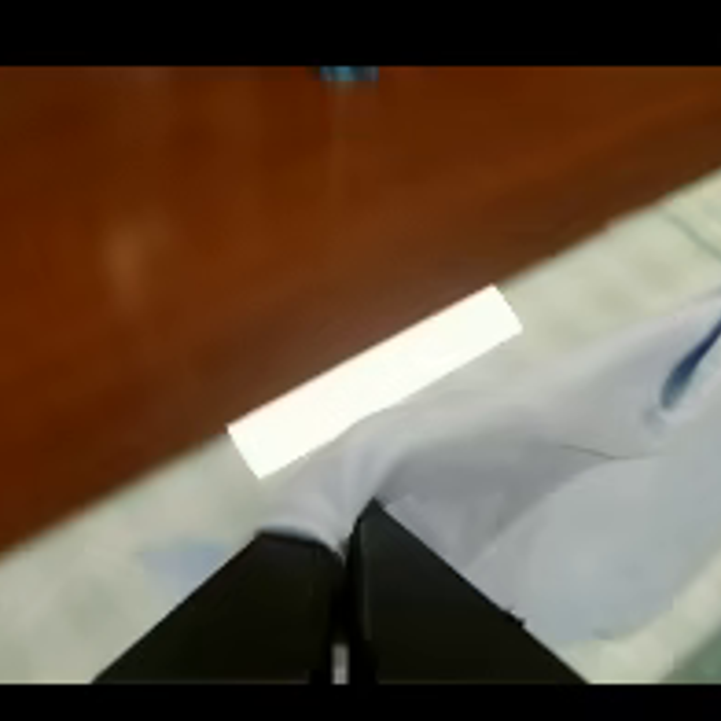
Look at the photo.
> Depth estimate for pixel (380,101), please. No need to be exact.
124 centimetres.
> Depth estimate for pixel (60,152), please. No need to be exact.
111 centimetres.
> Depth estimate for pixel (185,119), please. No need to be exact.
117 centimetres.
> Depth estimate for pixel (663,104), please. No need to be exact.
129 centimetres.
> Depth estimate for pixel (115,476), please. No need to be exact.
79 centimetres.
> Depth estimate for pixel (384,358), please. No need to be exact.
90 centimetres.
